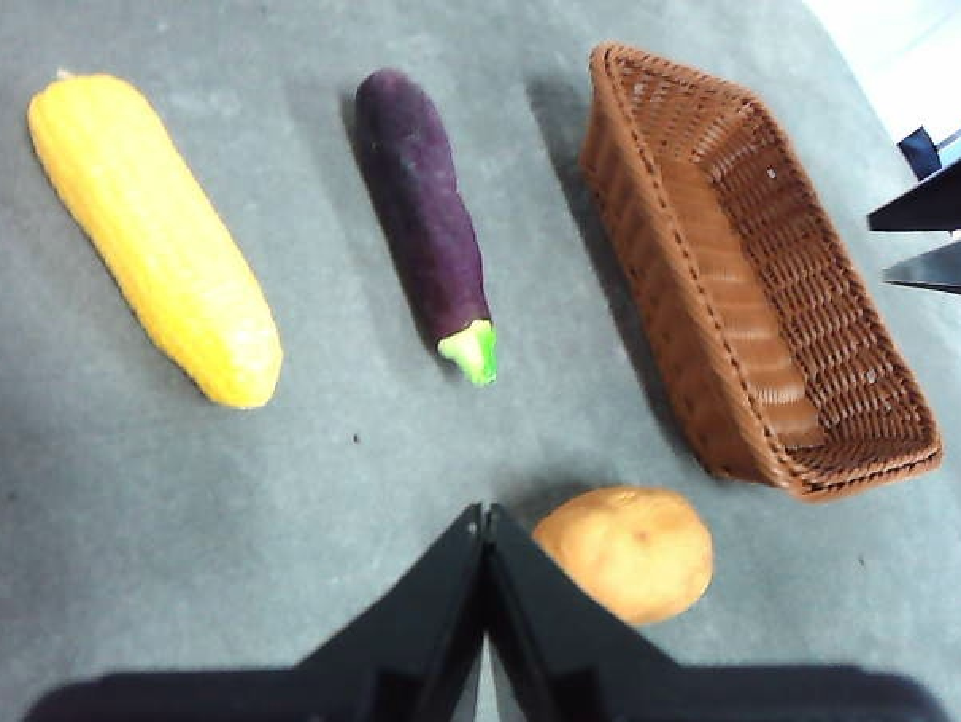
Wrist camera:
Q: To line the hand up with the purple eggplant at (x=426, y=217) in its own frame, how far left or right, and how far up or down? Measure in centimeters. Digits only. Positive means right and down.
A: [-2.6, -2.7]
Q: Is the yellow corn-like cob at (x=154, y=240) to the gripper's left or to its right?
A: left
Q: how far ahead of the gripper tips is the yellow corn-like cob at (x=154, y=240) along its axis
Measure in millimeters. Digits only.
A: 133
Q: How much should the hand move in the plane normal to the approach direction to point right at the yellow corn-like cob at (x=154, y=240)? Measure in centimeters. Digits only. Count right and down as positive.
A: [-11.2, -3.1]
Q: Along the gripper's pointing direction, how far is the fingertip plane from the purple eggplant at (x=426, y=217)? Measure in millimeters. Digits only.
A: 220
